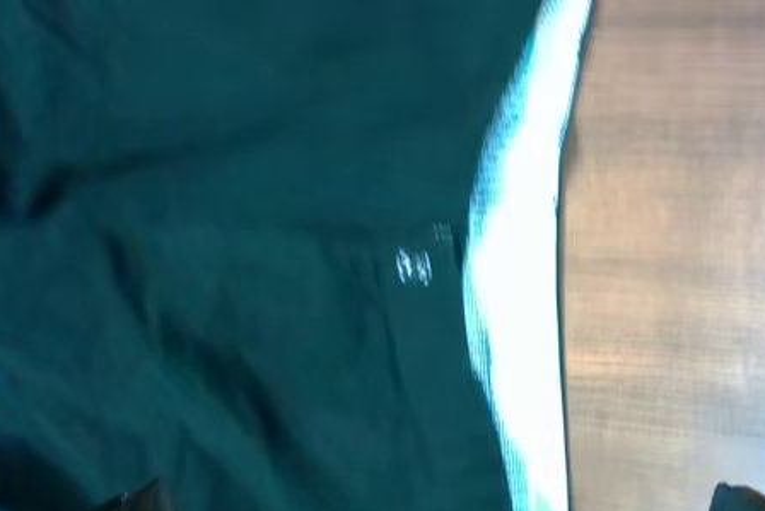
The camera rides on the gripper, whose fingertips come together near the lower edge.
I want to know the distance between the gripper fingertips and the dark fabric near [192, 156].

25.5 centimetres

